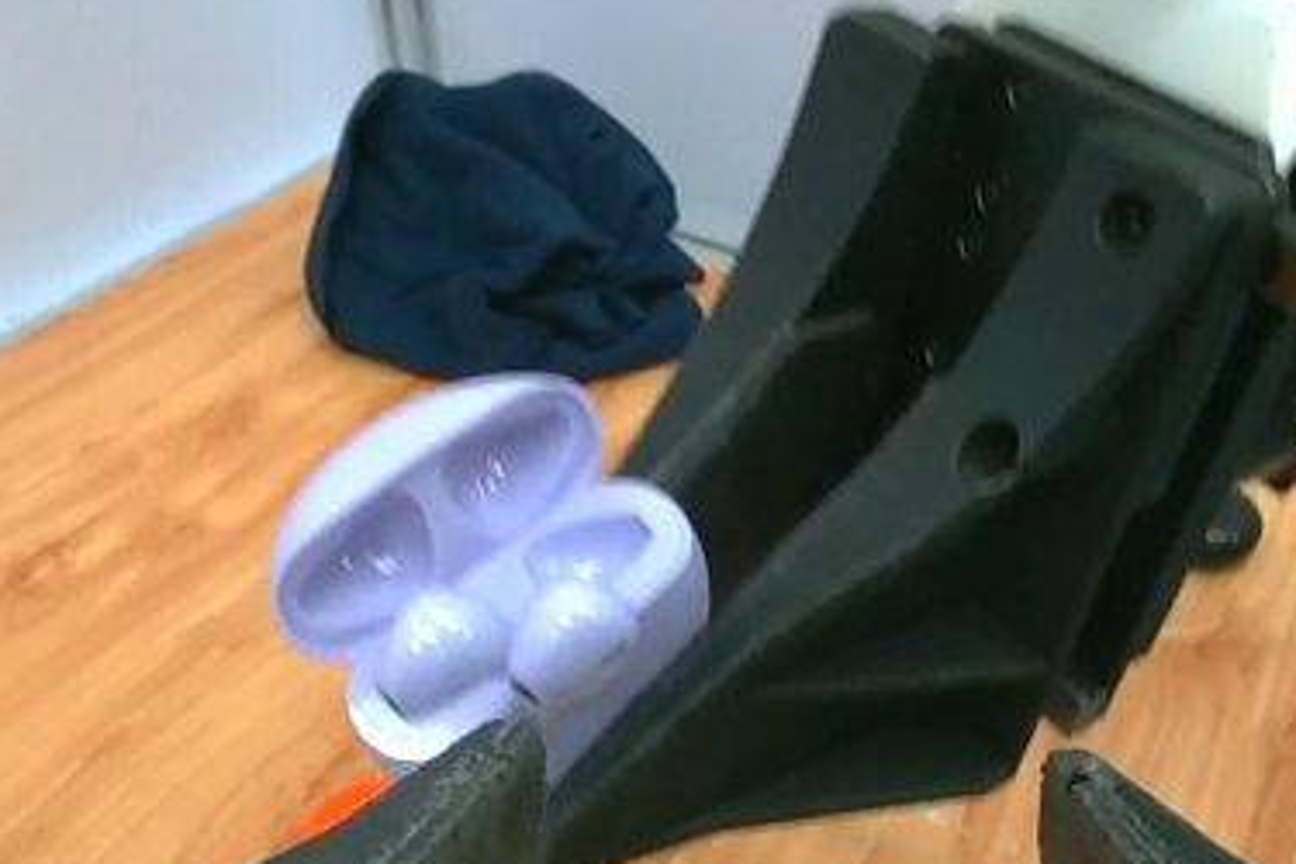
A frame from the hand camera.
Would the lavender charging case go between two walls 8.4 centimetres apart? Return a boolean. true
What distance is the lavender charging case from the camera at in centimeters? ~17 centimetres
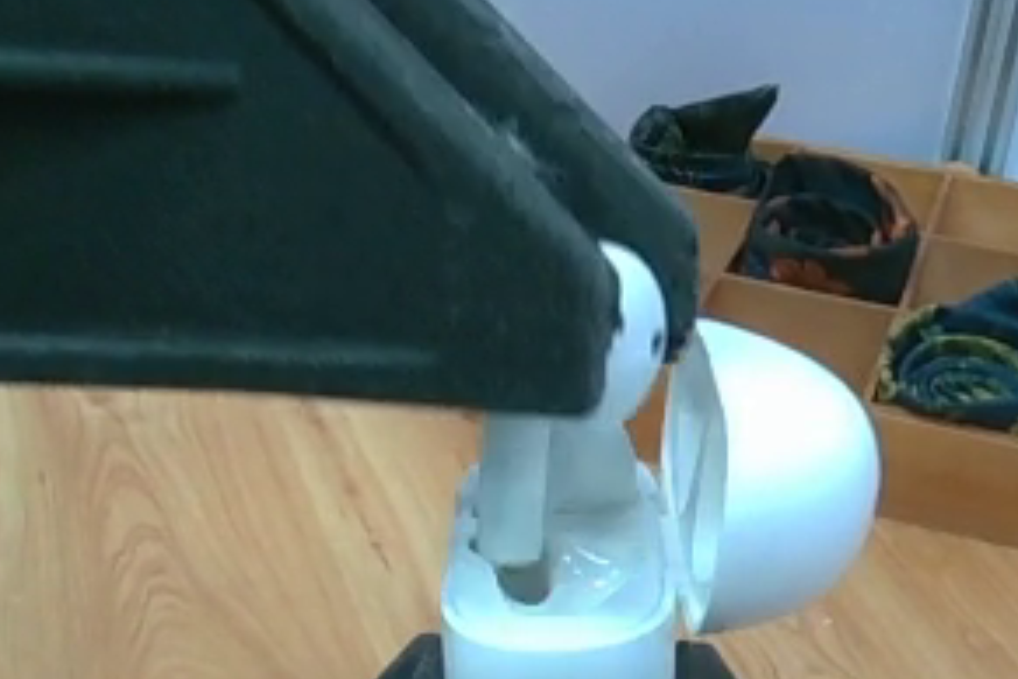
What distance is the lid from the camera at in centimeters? ~11 centimetres
